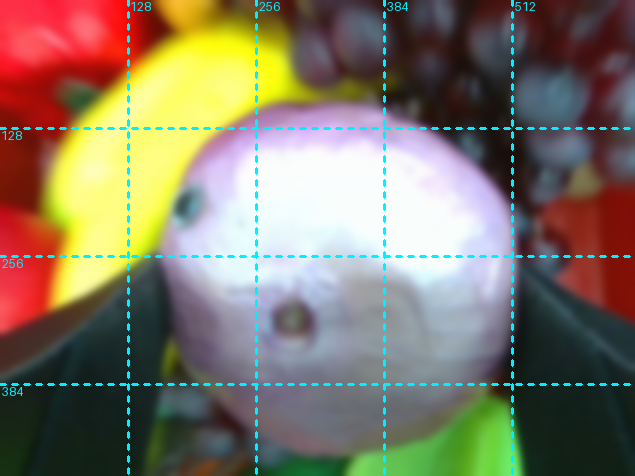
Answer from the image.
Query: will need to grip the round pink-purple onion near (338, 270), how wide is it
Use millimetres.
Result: 75 mm
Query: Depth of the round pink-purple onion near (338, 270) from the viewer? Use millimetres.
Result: 118 mm
